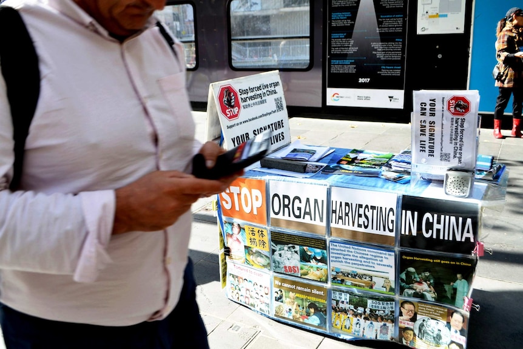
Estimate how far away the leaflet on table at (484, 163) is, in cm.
285.0
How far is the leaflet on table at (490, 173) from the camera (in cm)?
270.7
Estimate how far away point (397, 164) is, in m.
2.865
